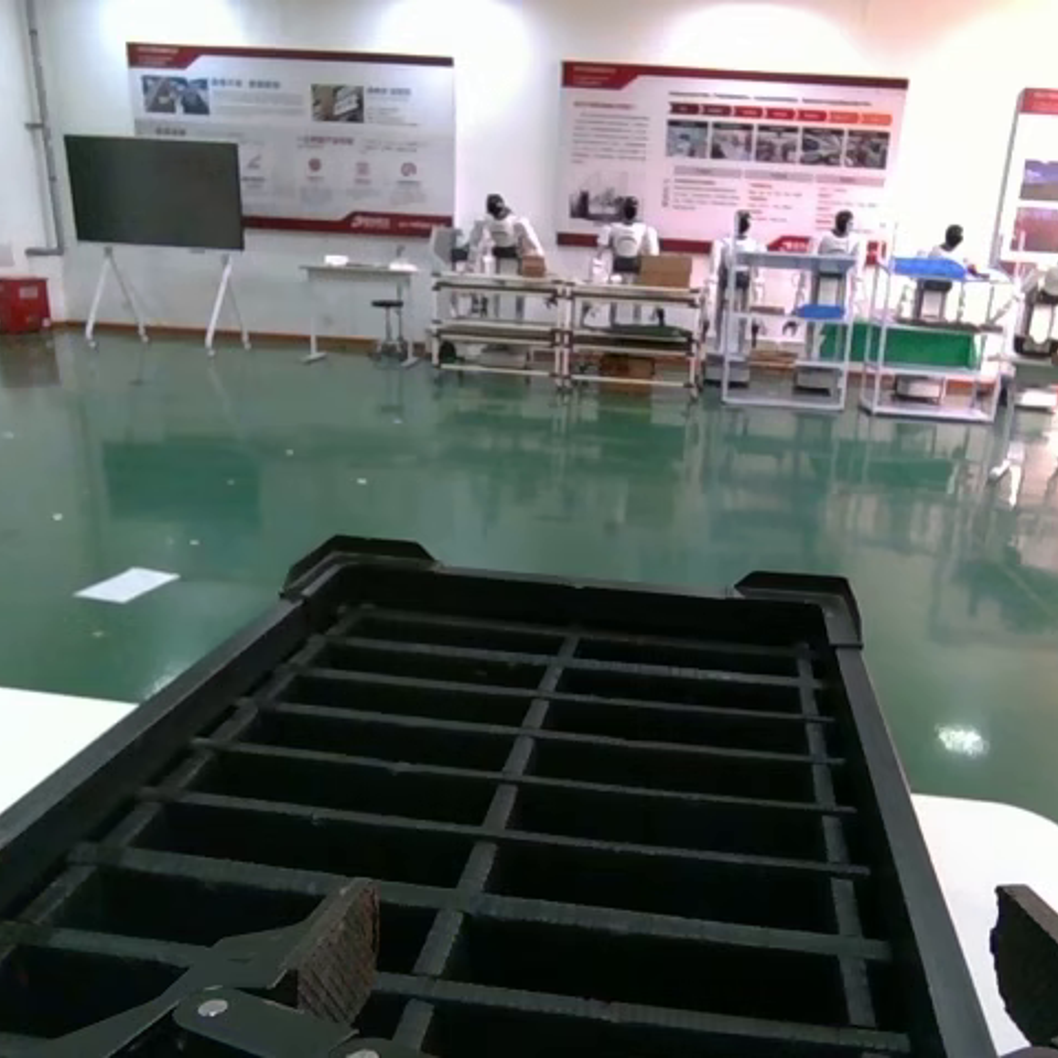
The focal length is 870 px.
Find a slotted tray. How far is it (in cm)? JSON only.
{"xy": [563, 774], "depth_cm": 41.3}
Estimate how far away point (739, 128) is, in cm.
657.2
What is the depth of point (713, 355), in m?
6.555
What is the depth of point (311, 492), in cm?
369.0
